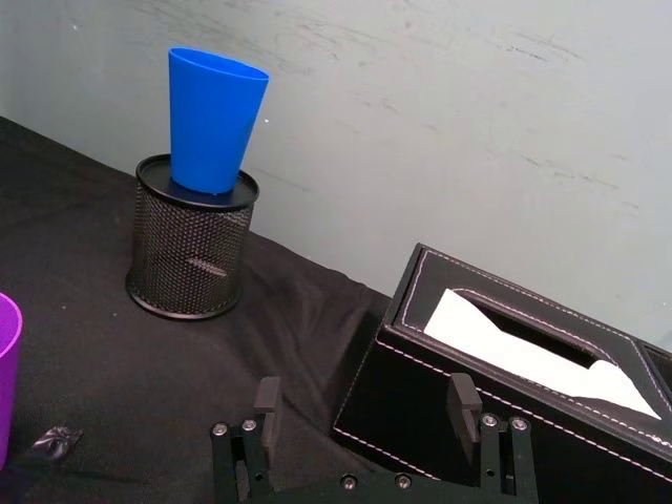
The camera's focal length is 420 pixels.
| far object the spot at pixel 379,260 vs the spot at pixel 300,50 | The spot at pixel 379,260 |
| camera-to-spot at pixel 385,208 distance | 0.70 m |
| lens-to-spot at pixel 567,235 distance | 0.63 m |
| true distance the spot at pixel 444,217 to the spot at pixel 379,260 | 0.14 m |
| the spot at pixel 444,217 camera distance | 0.68 m |
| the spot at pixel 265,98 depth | 0.69 m |
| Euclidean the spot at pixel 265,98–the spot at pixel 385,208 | 0.28 m |
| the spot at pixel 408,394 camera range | 0.23 m |
